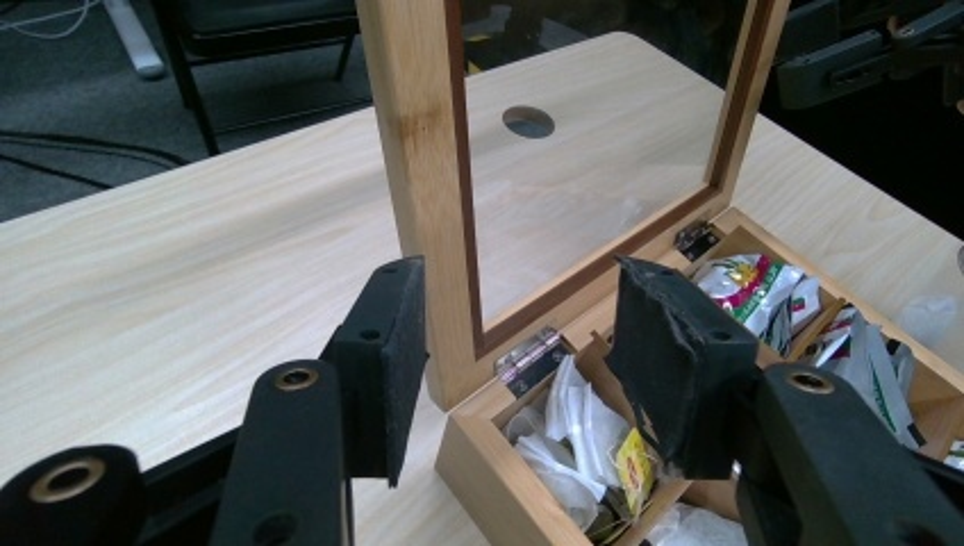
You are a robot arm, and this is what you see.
Operator: Which side of the image, left or right, is nearer to the yellow Lipton tag at pixel (633, 467)? Format: JSON
Robot: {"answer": "right"}
Operator: Would lifting the yellow Lipton tag at pixel (633, 467) straight up in the picture leave it on the right side of the image? Format: JSON
Robot: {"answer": "yes"}
